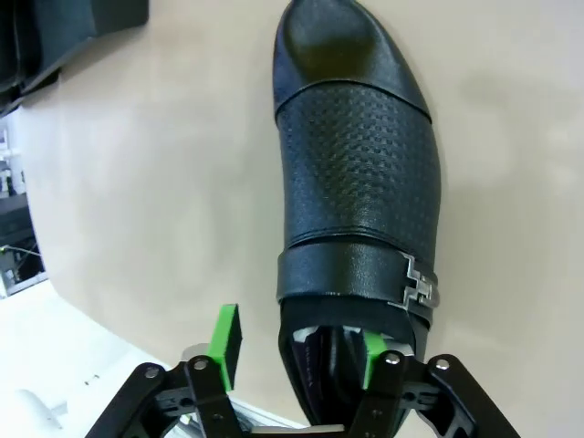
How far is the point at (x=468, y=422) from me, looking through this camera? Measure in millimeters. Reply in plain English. From where the picture was taken, the point at (x=468, y=422) is about 71 mm away.
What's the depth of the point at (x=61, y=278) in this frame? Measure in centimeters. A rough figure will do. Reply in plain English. From the viewpoint of this photo, the point at (x=61, y=278) is 53 cm away.
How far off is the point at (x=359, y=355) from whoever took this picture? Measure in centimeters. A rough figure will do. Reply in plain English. The point at (x=359, y=355) appears at a camera distance of 12 cm.
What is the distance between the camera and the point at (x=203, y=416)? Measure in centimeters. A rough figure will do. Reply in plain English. From the viewpoint of this photo, the point at (x=203, y=416) is 8 cm away.
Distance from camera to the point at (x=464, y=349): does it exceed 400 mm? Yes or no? No
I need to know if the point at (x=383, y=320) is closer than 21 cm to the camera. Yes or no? Yes
